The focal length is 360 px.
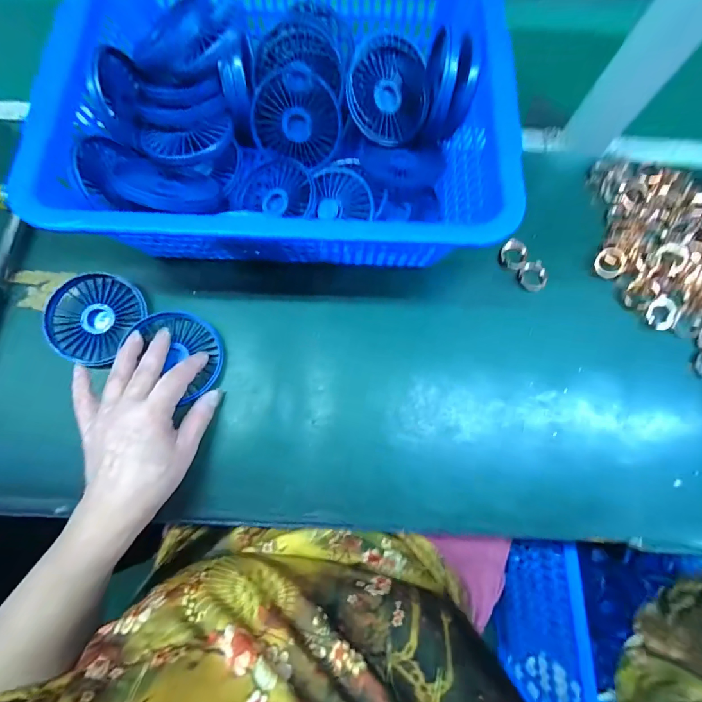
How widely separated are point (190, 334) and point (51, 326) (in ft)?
0.408

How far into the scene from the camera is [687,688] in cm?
20.5

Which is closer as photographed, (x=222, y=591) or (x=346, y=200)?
(x=222, y=591)

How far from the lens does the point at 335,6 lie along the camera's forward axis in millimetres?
360

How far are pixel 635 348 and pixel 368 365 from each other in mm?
264

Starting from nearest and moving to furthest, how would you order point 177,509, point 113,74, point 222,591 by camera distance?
point 222,591 → point 177,509 → point 113,74

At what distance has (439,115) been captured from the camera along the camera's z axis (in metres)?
0.340

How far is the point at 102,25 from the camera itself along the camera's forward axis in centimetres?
33.2

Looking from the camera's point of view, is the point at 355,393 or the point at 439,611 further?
the point at 355,393

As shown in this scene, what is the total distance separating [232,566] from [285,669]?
3.10 inches

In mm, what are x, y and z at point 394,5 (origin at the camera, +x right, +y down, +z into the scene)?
(43, -340, 358)

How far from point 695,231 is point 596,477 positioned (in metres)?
0.282

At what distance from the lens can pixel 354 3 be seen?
35.9 centimetres

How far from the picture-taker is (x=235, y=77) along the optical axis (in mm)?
340

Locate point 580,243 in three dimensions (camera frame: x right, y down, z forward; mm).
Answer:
(242, -113, 385)

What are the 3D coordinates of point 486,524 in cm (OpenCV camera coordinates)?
(12.0, 15.4, 32.4)

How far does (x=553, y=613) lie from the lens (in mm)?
715

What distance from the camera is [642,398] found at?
13.80 inches

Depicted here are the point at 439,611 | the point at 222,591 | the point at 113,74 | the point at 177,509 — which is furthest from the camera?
the point at 113,74

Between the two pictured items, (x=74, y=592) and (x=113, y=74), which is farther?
(x=113, y=74)

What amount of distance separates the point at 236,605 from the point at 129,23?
1.670 ft

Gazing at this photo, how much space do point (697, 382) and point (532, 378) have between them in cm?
15.9

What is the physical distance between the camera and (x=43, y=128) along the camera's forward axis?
0.947 ft
